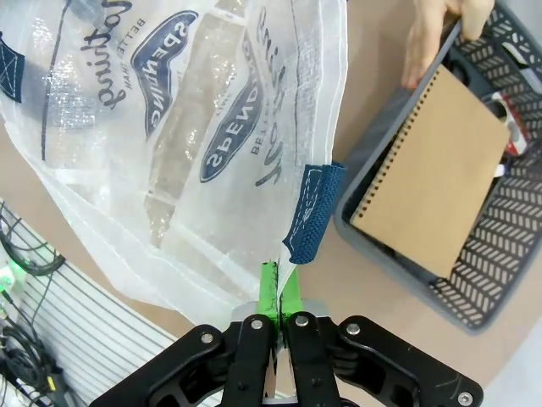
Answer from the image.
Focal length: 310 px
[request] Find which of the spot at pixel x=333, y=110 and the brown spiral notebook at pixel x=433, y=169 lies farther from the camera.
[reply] The brown spiral notebook at pixel x=433, y=169
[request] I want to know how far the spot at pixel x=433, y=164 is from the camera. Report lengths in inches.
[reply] 11 inches
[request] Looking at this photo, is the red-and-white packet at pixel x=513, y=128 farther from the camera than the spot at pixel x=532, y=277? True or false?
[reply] False
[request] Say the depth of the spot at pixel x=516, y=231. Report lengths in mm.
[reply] 279 millimeters
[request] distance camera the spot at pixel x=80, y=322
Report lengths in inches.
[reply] 21 inches
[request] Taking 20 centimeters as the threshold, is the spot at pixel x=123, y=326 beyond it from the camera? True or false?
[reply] True
